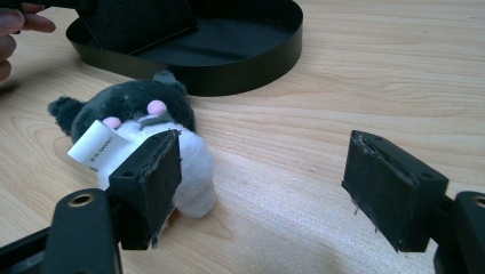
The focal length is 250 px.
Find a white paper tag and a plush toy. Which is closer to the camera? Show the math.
White paper tag: at (100, 144), depth ≈ 10.0 cm
Plush toy: at (142, 106), depth ≈ 13.9 cm
Compare the depths: 10.0 < 13.9
Closer: white paper tag
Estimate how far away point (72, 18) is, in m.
0.43
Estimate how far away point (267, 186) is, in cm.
14.5
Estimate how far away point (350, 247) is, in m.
0.12
